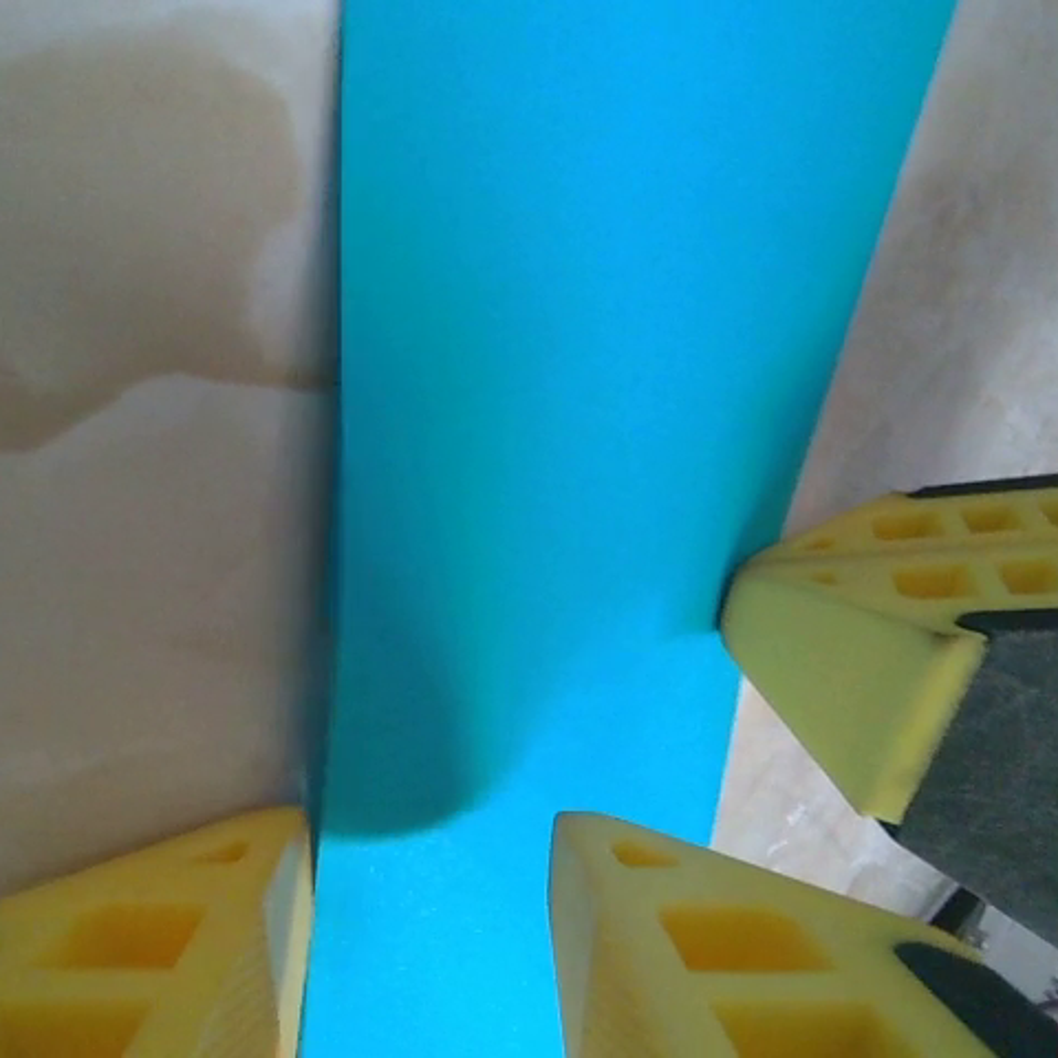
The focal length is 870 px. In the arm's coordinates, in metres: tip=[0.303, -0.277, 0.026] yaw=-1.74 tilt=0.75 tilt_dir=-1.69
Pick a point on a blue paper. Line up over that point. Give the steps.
Blue paper: pixel (611, 208)
Going straight down, the gripper lands at: (368, 802)
Error right in the picture ~ 0.035 m
Error up in the picture ~ 0.064 m
Picture right, in the arm's axes = (cos(yaw), sin(yaw)) = (cos(-1.74), sin(-1.74)) = (-0.168, -0.986)
Picture up, in the arm's axes = (-sin(yaw), cos(yaw)) = (0.986, -0.168)
Move = error right * picture right + error up * picture up = 0.035 * (-0.168, -0.986) + 0.064 * (0.986, -0.168) = (0.057, -0.045) m
New position = tip + move = (0.303, -0.277) + (0.057, -0.045) = (0.360, -0.322) m
Length of the move = sqrt(0.057**2 + (-0.045)**2) = 0.073 m
Already lined up (within 0.02 m)? 0.073 >= 0.02, so no
